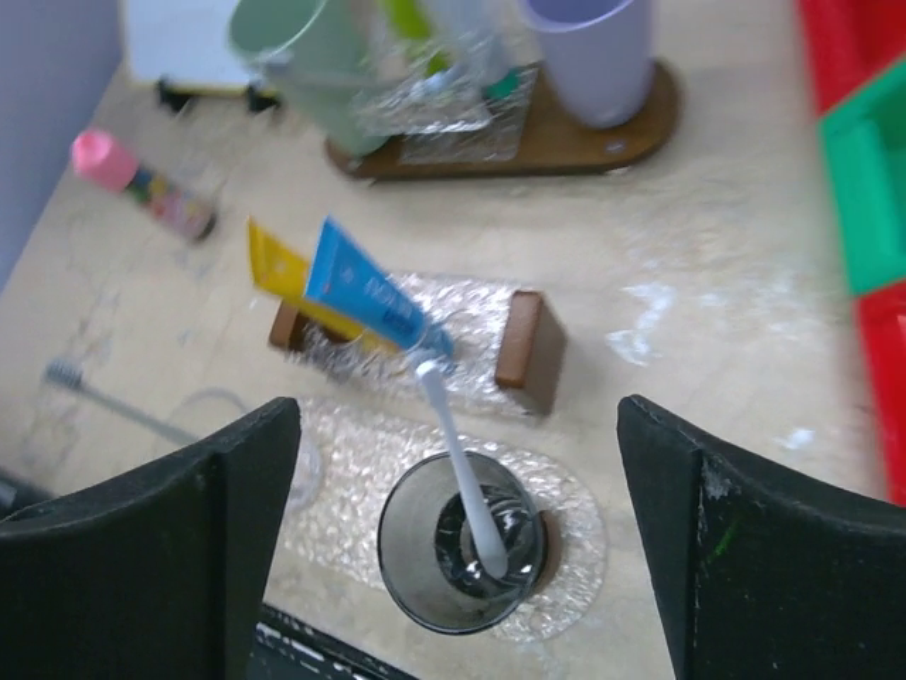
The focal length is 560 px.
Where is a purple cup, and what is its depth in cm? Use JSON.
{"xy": [596, 41], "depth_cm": 31.4}
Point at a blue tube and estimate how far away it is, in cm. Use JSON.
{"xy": [347, 282], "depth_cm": 29.8}
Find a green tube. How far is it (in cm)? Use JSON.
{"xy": [416, 31], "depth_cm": 38.9}
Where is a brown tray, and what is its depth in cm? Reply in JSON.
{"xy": [558, 145], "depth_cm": 41.4}
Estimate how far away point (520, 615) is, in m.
0.346
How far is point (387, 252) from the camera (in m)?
0.475
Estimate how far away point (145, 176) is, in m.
0.497
